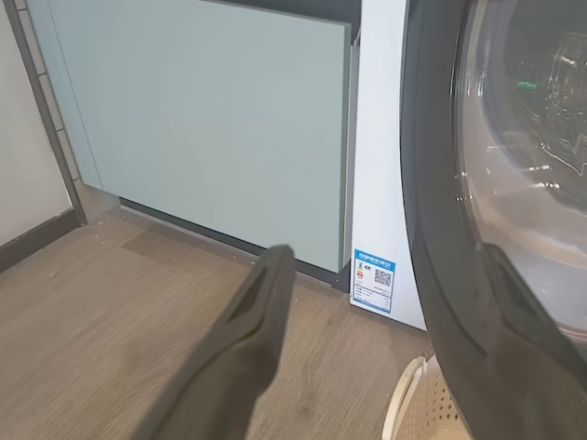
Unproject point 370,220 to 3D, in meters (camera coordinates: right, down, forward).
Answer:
(0.109, 0.001, 0.658)

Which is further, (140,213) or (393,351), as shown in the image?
(140,213)

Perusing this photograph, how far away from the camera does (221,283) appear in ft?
3.042

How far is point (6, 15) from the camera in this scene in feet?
2.746

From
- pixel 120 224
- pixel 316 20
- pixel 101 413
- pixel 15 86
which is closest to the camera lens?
pixel 316 20

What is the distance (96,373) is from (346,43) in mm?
608

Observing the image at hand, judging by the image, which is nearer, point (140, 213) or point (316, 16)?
point (316, 16)

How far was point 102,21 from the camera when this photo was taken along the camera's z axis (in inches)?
29.08

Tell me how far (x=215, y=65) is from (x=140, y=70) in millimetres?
151

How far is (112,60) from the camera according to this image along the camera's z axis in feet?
2.553

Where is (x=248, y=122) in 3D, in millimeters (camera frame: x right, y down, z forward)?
(-62, -140, 687)

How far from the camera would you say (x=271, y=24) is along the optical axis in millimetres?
573

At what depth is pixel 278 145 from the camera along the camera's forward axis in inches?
26.79

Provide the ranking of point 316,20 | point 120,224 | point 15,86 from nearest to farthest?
point 316,20 < point 15,86 < point 120,224

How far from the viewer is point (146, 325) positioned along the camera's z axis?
852 mm

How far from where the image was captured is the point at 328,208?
69.7 cm

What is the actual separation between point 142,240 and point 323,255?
0.451 metres

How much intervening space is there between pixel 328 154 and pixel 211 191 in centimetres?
26.2

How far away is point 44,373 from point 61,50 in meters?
0.512

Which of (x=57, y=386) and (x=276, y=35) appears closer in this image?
(x=276, y=35)

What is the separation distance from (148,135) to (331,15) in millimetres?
427

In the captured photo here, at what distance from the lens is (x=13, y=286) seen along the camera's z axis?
3.096 feet

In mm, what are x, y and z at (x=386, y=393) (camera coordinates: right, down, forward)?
(134, 256, 669)
